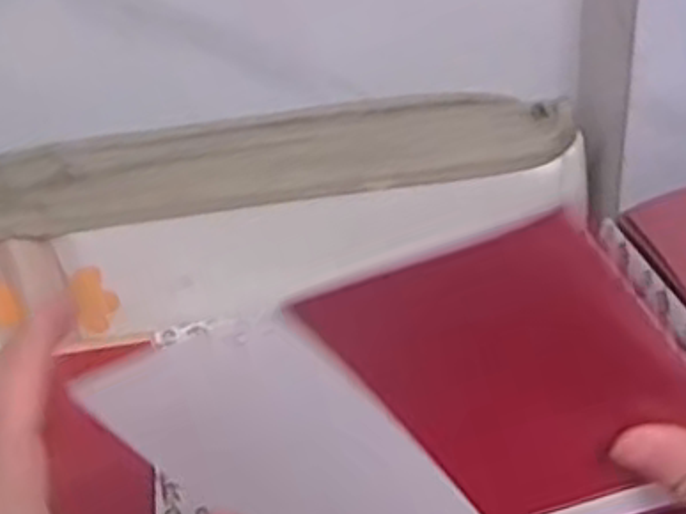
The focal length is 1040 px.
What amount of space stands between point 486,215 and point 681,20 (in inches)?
6.64

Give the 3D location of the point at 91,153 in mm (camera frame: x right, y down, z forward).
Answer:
(-182, -74, 744)

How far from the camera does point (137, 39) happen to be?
0.729 metres

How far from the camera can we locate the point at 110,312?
28.15 inches

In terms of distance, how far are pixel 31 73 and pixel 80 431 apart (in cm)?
49.0

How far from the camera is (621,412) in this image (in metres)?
0.311

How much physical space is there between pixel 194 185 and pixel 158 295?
0.269 feet

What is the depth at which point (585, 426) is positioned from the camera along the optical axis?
12.44 inches

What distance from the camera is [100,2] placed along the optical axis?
0.713 metres

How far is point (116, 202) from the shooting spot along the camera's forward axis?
2.236 feet

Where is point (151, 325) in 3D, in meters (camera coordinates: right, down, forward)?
(-0.136, 0.049, 0.723)

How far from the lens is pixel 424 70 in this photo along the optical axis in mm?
773

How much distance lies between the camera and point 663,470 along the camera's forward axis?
0.999ft

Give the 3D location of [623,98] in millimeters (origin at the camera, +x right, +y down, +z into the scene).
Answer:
(185, -104, 712)

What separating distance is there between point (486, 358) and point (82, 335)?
18.84 inches

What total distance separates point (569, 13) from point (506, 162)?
136mm

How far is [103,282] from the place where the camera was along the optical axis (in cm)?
70.6
